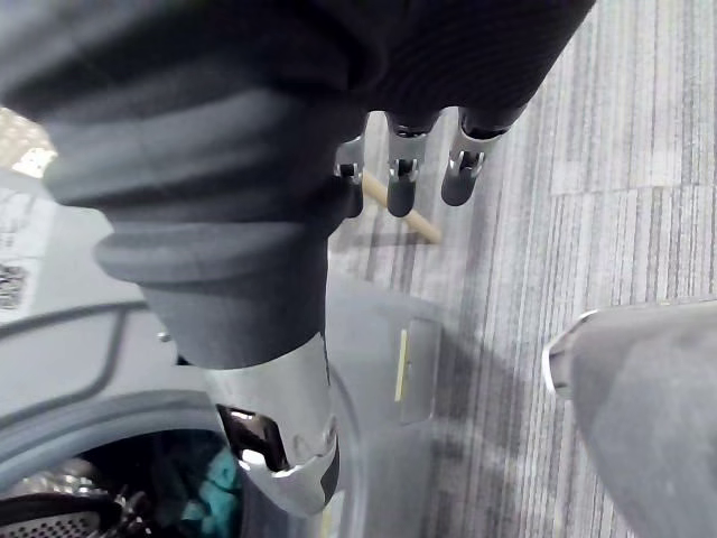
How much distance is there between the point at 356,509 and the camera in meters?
0.383

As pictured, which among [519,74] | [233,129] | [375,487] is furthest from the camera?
[375,487]

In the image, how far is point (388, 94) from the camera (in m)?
0.073

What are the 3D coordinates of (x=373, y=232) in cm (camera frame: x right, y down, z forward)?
(4.8, -10.0, 68.9)

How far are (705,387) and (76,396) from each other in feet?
1.038

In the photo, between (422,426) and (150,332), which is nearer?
(150,332)

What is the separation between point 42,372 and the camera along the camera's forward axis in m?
0.171

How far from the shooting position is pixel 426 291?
59.5 centimetres

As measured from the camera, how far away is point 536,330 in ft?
1.615

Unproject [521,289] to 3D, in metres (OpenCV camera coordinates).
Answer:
(0.260, 0.012, 0.514)

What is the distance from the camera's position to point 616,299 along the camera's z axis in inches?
17.68

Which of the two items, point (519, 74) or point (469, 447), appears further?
point (469, 447)

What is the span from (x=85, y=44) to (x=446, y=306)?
567mm

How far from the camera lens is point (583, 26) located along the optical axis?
1.758ft

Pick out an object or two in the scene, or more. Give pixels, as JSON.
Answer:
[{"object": "teal cloth", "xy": [214, 476]}]

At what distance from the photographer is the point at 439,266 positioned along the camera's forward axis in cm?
59.2

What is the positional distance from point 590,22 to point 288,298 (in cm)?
73.9

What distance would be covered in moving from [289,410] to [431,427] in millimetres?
531
